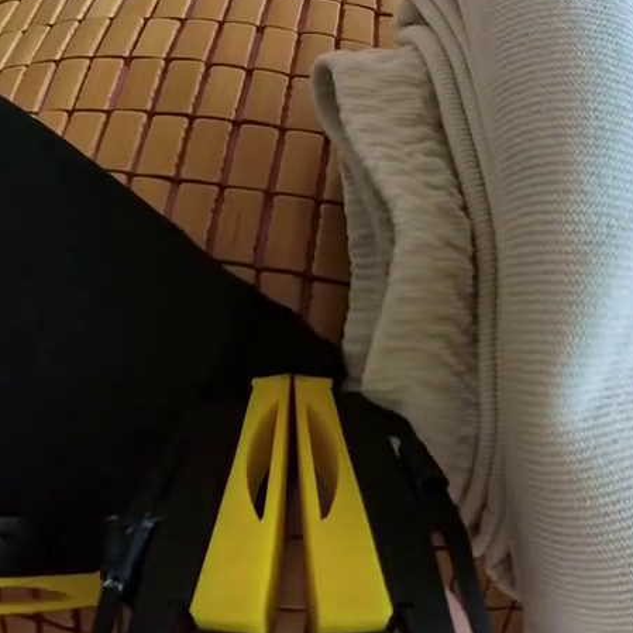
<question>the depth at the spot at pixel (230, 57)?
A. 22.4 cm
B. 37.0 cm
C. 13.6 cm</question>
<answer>A</answer>
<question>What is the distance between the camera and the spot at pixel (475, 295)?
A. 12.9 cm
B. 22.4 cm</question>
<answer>A</answer>
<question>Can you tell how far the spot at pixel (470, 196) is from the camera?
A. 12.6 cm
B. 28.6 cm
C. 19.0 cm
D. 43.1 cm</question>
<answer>A</answer>
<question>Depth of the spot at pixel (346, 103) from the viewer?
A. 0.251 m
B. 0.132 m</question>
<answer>B</answer>
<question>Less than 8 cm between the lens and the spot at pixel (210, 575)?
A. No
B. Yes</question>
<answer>B</answer>
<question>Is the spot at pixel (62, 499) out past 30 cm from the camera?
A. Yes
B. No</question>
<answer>B</answer>
